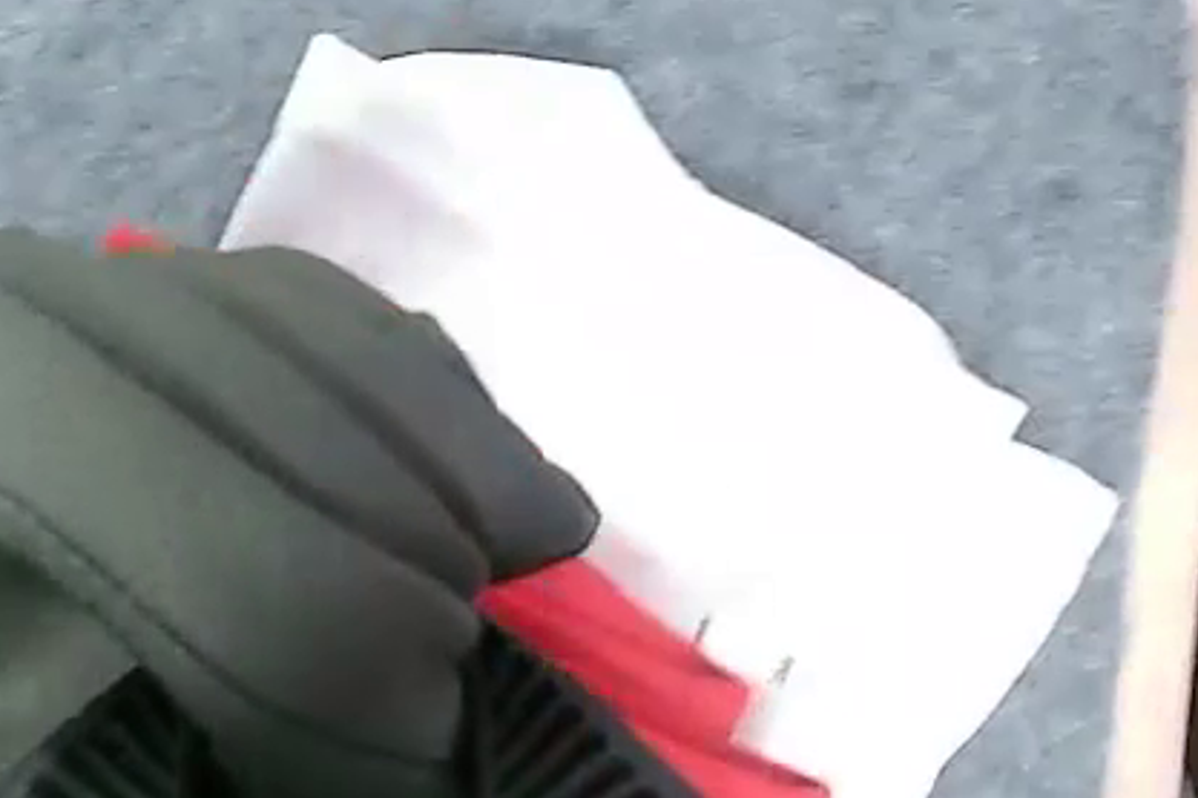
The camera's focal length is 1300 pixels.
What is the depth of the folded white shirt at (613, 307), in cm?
21.8
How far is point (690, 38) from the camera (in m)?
0.229
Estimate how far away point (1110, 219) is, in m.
0.217
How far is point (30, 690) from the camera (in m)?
0.131
